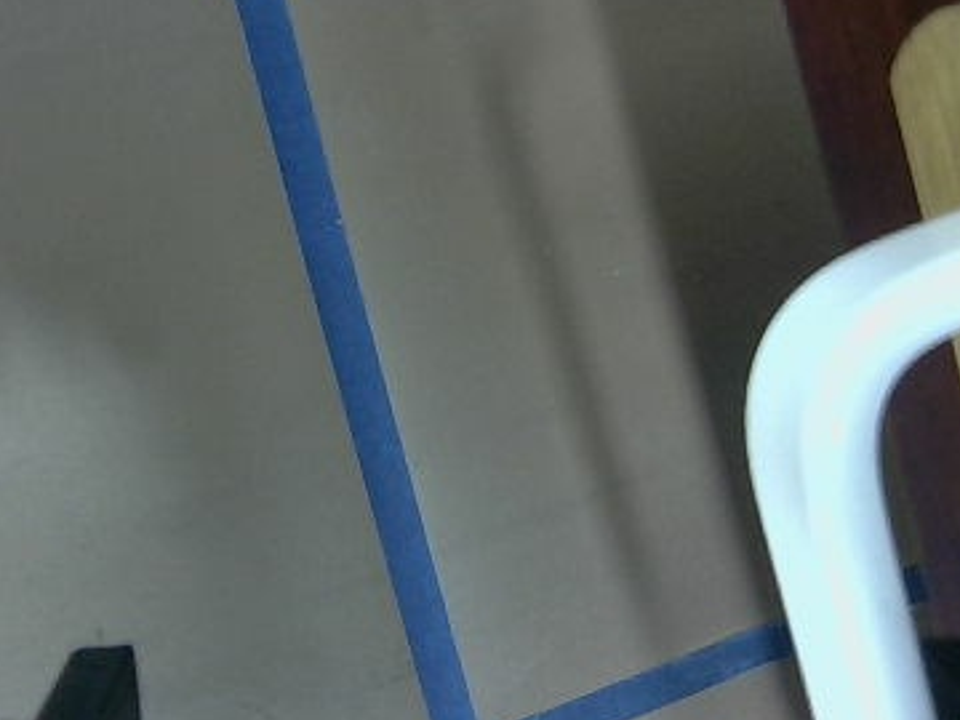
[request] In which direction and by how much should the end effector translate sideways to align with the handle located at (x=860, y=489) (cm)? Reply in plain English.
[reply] Close to 3.5 cm right.
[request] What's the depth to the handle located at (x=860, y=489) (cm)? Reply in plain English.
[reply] Approximately 13.0 cm.
